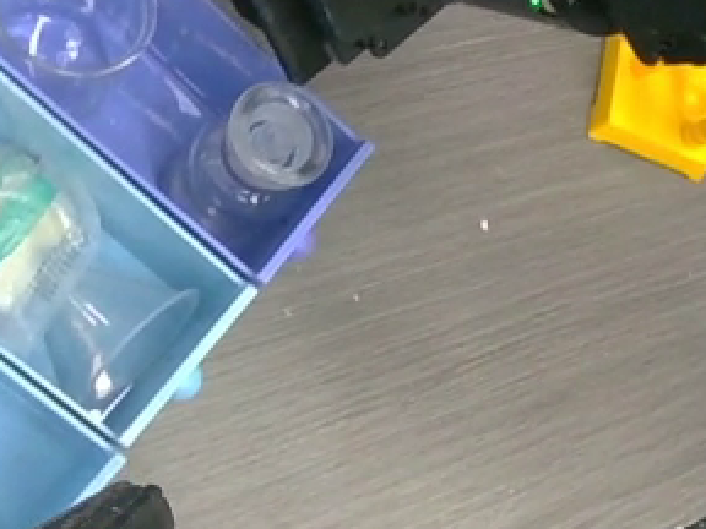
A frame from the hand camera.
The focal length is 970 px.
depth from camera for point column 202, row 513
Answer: 41.6 centimeters
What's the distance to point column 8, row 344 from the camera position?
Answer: 35.2 centimeters
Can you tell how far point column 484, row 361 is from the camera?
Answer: 47.8 centimeters
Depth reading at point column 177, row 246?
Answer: 36.9 centimeters
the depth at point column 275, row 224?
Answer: 38.9 centimeters
